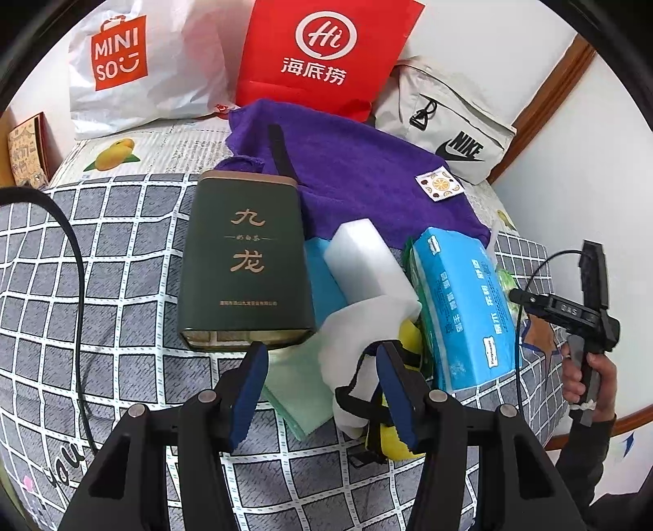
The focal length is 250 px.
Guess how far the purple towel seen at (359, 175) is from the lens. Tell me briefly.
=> Roughly 31.1 cm from the viewpoint.
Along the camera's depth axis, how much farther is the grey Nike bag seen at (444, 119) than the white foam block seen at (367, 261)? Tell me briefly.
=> by 15.1 cm
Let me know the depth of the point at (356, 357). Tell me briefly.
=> 14.5 cm.
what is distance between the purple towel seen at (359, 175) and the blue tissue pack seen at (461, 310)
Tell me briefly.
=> 21.7 cm or so.
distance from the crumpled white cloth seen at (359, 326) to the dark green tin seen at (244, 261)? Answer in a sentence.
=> The distance is about 8.0 cm.
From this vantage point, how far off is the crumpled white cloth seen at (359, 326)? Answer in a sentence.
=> It's 15.4 cm away.
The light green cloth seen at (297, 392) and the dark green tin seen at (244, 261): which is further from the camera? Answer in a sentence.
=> The light green cloth is further.
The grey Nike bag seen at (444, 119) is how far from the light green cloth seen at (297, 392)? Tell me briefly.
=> Roughly 46.7 cm.
